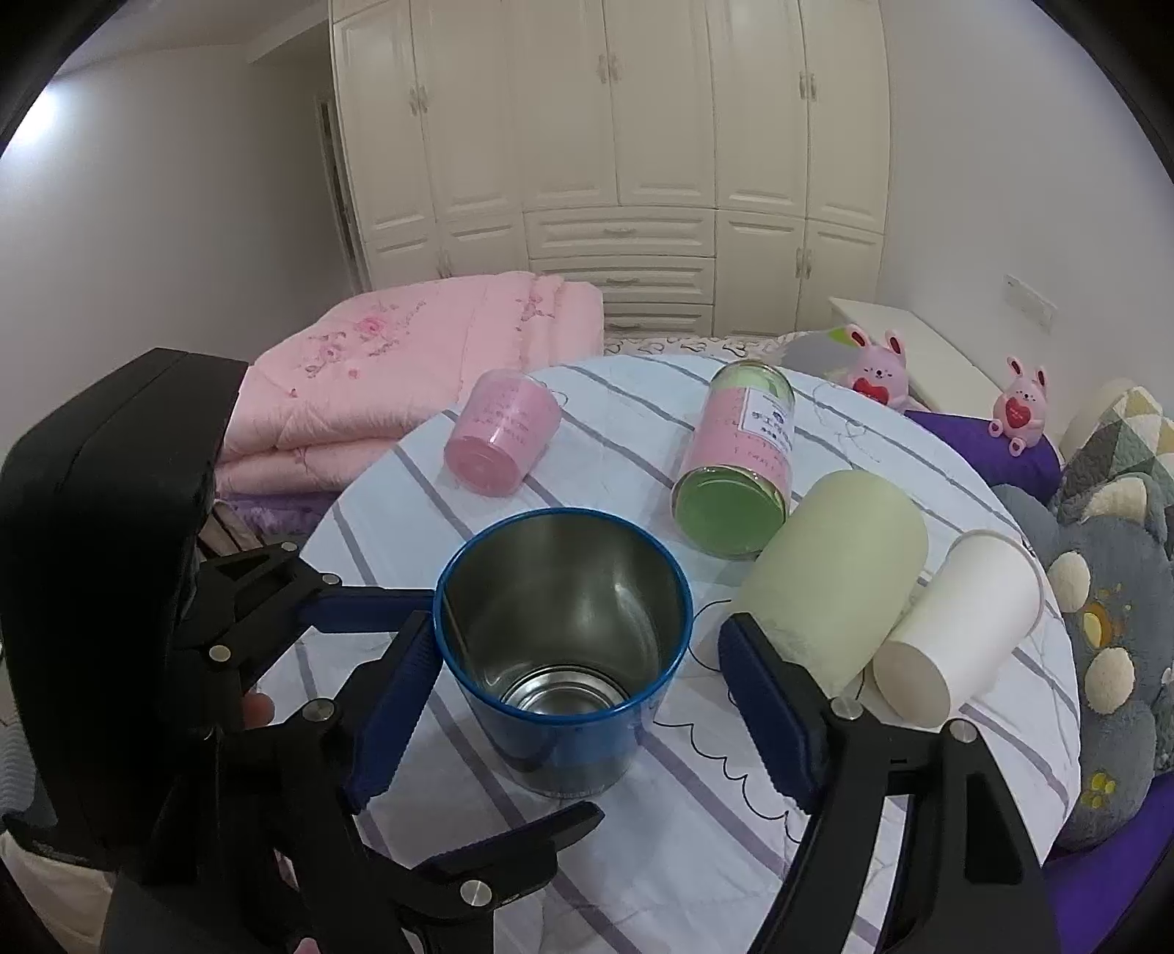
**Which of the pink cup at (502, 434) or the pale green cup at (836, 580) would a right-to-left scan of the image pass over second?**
The pink cup.

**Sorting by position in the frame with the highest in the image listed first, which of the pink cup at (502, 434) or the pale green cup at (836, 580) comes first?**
The pink cup.

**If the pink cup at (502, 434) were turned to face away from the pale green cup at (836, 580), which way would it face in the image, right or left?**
Left.

